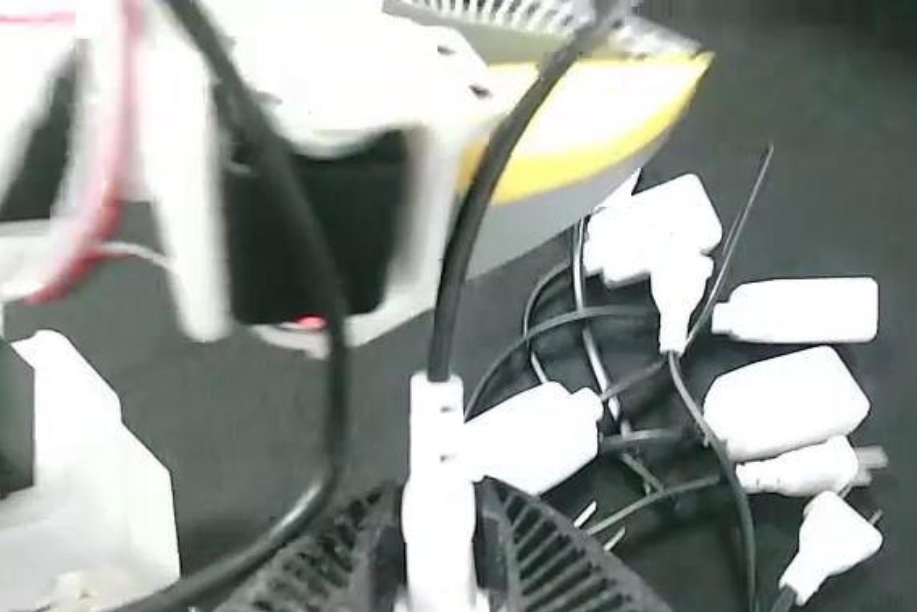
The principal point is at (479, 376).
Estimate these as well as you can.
In centimetres, what is the displacement from the camera's optical center to the sockets? Use the axes x right, y down, z forward.
[10.7, 0.9, 25.9]

so where's the white plug relative to the camera? x, y, z please, in centimetres, axes x right, y down, z forward.
[-0.6, 2.9, 11.6]

